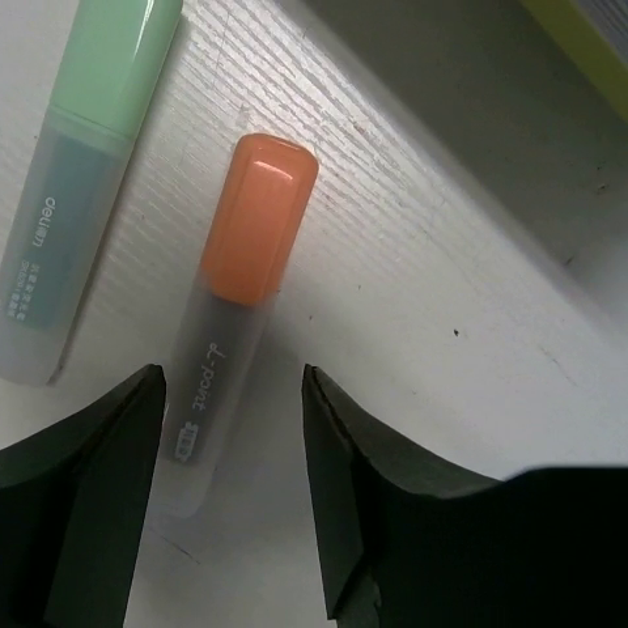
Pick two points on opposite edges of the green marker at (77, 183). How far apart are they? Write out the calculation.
Actual span ≈ 2.3 cm
Edges: (31, 168), (114, 196)
Span in the image = sqrt((114 - 31)^2 + (196 - 168)^2) = 88 px
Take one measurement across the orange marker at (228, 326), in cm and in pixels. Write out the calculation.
Actual span ≈ 2.3 cm
Edges: (186, 313), (260, 337)
Span in the image = sqrt((260 - 186)^2 + (337 - 313)^2) = 78 px
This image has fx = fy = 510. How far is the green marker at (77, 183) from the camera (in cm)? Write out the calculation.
Distance from the camera = focal length * actual span / span in the image = 510 * 2.3 / 88 = 13.3 cm
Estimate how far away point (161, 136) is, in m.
0.146
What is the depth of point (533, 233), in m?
0.154
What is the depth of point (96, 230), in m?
0.141
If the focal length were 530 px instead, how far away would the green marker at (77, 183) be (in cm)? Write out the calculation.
Distance from the camera = focal length * actual span / span in the image = 530 * 2.3 / 88 = 13.9 cm
